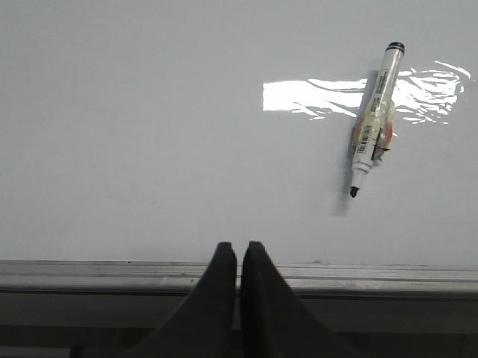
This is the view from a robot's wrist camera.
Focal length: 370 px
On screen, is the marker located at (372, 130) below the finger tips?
No
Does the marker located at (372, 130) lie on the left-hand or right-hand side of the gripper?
Right
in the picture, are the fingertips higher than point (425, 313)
Yes
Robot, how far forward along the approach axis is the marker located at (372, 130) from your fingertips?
Roughly 18 cm
